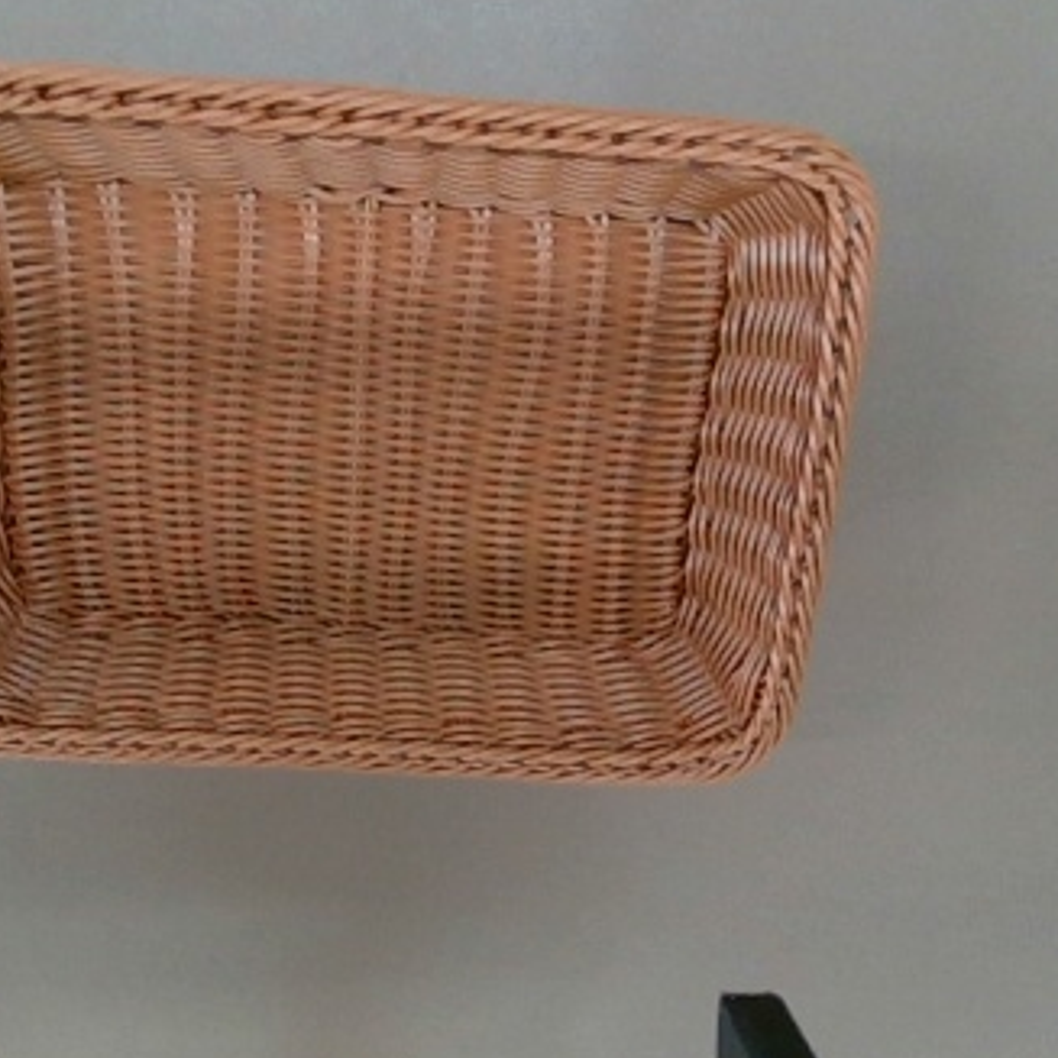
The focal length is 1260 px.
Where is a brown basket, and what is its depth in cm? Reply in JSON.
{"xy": [302, 422], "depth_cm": 48.7}
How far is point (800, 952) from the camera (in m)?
0.595
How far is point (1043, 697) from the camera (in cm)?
55.2
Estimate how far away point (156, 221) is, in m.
0.456
